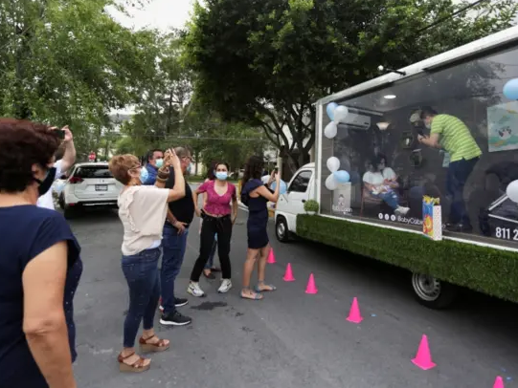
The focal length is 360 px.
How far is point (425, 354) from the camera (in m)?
2.96
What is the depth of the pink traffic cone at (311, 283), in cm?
470.7
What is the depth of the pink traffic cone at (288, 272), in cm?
524.2
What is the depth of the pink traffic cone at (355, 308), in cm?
384.4
